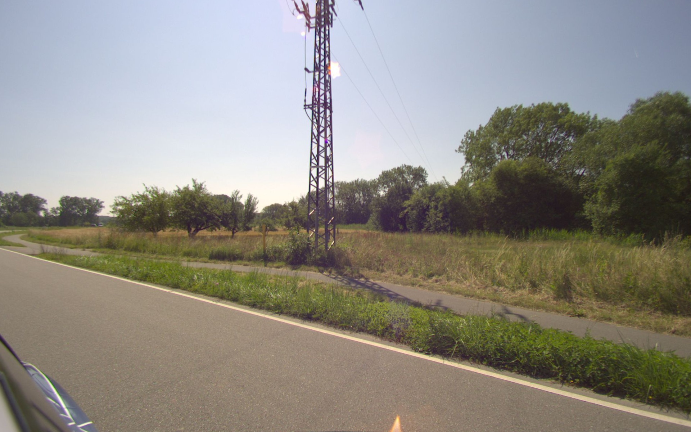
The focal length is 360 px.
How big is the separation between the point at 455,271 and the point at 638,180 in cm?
2584

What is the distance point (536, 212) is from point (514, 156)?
38.8 ft

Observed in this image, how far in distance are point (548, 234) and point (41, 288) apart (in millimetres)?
33229

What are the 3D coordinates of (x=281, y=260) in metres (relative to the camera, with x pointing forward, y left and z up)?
(16.17, 2.62, -2.00)

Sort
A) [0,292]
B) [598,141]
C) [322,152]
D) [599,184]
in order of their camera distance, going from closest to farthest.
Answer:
[0,292] < [322,152] < [599,184] < [598,141]

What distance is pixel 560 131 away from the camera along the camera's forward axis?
1596 inches

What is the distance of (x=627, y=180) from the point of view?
28.9 metres

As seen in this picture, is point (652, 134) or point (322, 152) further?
point (652, 134)

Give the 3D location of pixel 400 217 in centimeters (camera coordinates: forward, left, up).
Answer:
(4732, -797, -34)

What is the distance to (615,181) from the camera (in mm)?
27667

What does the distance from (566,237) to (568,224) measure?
30.8 feet

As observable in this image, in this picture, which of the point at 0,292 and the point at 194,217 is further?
the point at 194,217

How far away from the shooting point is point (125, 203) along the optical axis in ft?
109

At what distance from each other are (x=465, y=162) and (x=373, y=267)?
44105mm

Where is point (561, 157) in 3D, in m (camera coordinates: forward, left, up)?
(42.07, -25.89, 6.48)

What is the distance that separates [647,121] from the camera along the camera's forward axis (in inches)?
1155

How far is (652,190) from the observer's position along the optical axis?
87.0ft

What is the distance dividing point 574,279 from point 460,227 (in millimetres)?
29949

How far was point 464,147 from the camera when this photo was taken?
5903 centimetres

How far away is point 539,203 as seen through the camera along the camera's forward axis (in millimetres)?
35680

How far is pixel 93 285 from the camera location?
9.19m

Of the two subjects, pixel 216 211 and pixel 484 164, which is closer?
pixel 216 211

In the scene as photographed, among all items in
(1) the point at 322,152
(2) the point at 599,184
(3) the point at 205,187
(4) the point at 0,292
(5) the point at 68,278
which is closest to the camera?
(4) the point at 0,292
